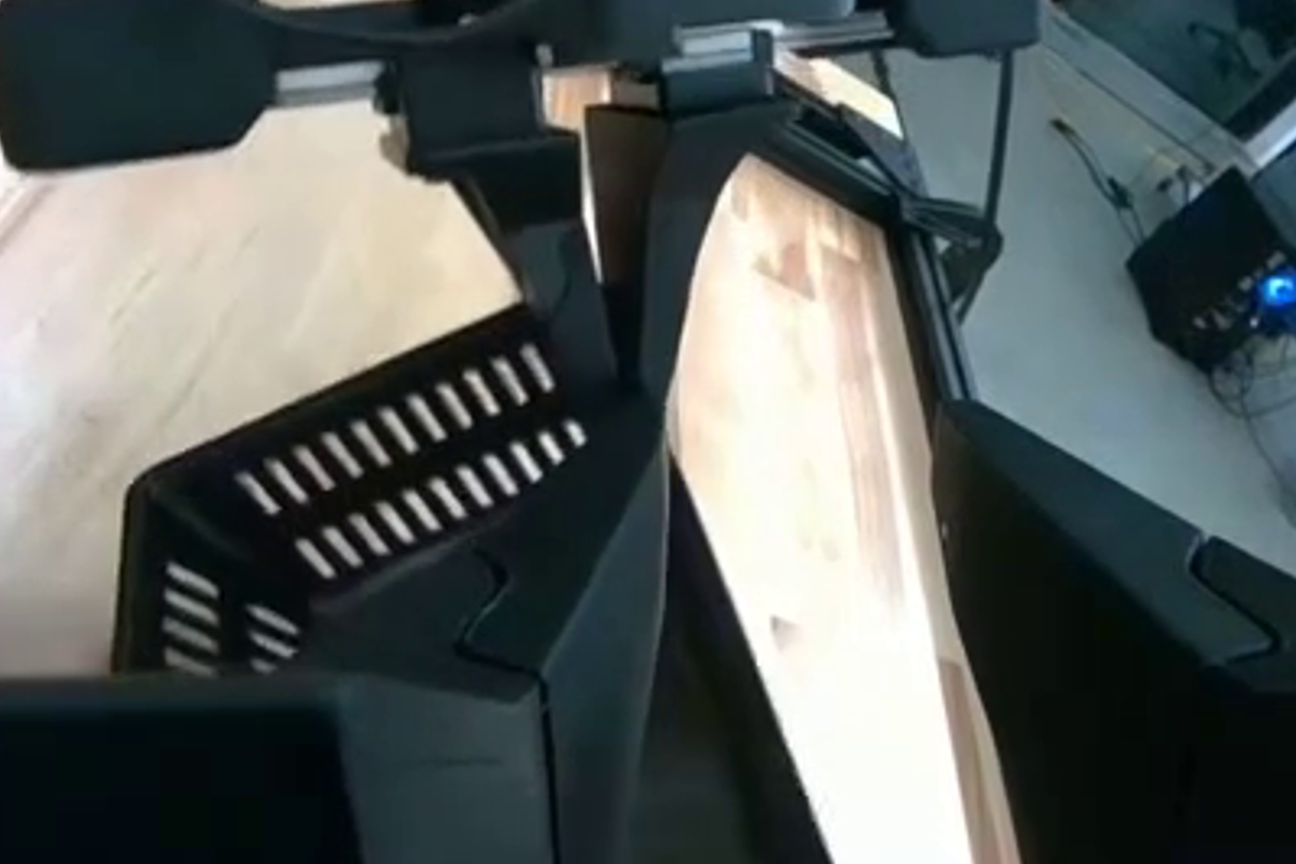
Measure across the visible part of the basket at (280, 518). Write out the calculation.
Physical span ≈ 9.7 cm
Opposite edges: (119, 616), (566, 399)
Span in the image = √((566 - 119)² + (616 - 399)²) = 497 px
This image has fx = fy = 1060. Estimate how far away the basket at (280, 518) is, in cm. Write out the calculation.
Distance from the camera = focal length × physical span / span in the image = 1060 × 9.7 / 497 = 20.7 cm
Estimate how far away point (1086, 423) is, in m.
2.62
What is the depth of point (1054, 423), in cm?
251.4
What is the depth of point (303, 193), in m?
0.36
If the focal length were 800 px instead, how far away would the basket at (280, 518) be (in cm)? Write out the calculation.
Distance from the camera = focal length × physical span / span in the image = 800 × 9.7 / 497 = 15.6 cm
